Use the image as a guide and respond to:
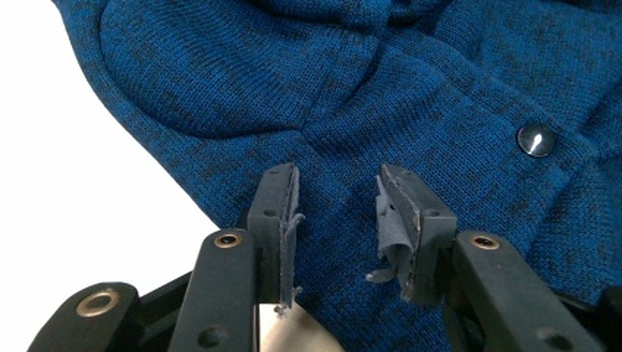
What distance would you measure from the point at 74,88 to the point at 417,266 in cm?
14.7

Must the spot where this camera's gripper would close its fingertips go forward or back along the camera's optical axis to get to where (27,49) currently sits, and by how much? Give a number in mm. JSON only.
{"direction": "forward", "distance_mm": 23}

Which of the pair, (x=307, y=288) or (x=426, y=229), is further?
(x=307, y=288)

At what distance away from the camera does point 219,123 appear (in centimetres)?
10.2

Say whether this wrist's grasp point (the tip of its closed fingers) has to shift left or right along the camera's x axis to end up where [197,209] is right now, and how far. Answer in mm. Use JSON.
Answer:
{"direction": "left", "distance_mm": 51}

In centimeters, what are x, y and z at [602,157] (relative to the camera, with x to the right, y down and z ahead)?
(9.4, -0.6, 10.2)

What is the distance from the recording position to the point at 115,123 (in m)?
0.126

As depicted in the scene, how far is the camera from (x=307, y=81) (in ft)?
0.343

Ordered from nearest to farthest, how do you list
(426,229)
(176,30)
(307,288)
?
1. (426,229)
2. (307,288)
3. (176,30)

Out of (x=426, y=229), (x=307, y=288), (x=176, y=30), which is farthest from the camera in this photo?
(x=176, y=30)

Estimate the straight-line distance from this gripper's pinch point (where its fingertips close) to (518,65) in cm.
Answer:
8.2

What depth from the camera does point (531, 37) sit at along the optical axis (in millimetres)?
122

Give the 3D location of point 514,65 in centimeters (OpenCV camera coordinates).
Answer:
(7.5, -4.1, 11.6)

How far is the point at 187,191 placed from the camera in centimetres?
9.9

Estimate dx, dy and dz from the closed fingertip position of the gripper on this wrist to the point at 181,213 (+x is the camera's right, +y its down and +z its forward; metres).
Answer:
(-0.056, 0.006, 0.000)

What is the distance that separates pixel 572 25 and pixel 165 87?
15.6 cm

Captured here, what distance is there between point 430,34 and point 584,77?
0.055 m

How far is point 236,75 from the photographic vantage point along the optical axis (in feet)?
0.339

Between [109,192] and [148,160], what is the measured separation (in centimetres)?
1.8

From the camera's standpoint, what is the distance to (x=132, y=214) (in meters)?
0.113

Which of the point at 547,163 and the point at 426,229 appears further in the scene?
the point at 547,163

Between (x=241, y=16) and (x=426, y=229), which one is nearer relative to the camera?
(x=426, y=229)

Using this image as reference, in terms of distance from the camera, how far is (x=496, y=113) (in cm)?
10.3

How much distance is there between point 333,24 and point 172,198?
86 mm

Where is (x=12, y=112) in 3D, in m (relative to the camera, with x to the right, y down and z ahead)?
(-0.119, -0.026, 0.126)

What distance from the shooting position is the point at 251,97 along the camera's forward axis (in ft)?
0.335
